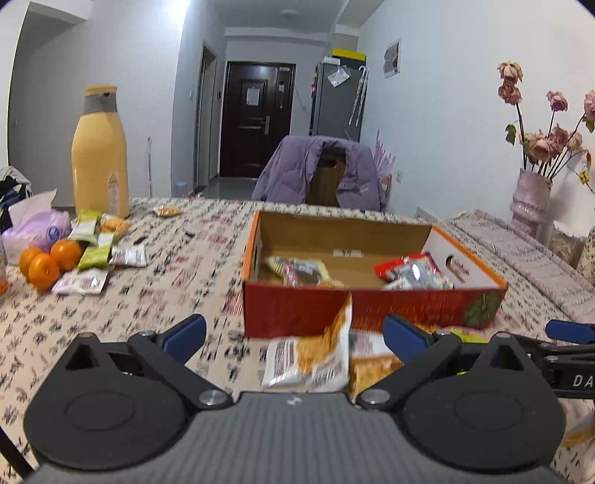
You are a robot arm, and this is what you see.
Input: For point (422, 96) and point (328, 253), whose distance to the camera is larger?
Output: point (422, 96)
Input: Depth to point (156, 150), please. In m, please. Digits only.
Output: 2.39
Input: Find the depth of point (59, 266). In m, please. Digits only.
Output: 0.30
